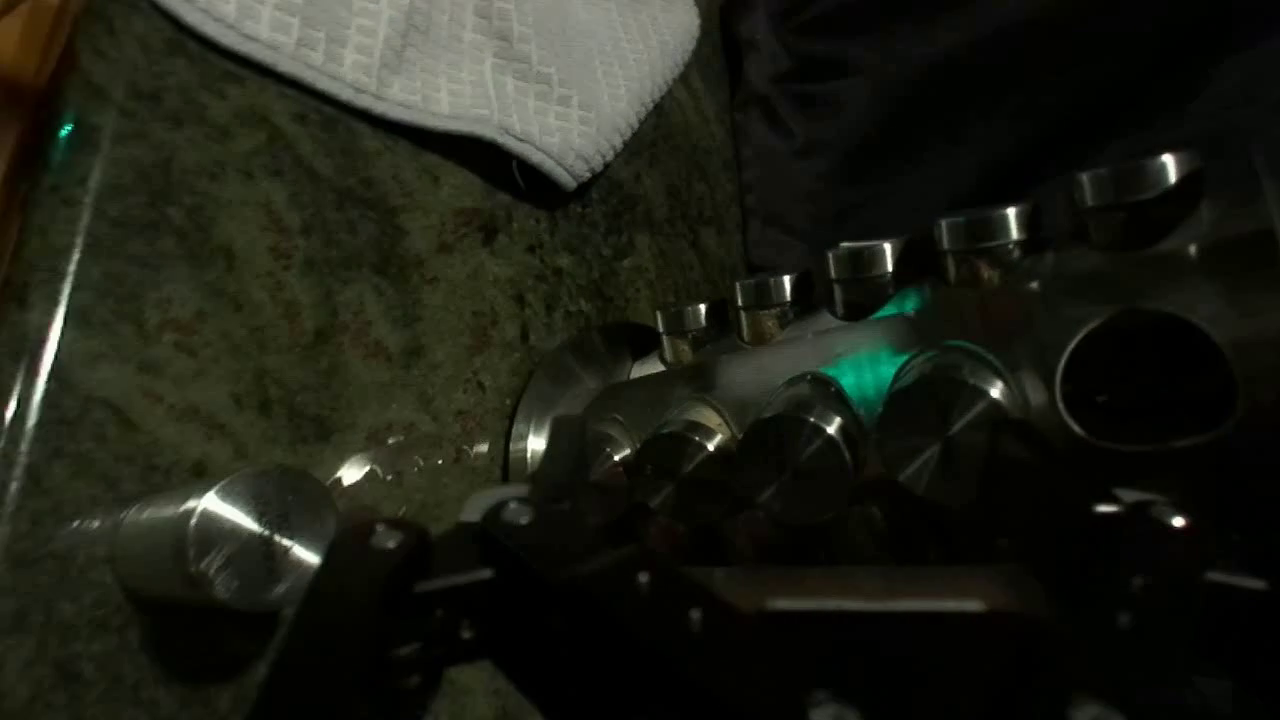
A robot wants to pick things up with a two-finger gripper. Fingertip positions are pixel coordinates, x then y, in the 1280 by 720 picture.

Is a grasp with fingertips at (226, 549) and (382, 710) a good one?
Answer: No

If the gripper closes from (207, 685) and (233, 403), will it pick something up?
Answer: Yes

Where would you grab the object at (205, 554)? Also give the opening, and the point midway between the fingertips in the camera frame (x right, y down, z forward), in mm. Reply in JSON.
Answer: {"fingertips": [[226, 439], [232, 643]], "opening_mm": 65, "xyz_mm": [-135, 57, 239]}

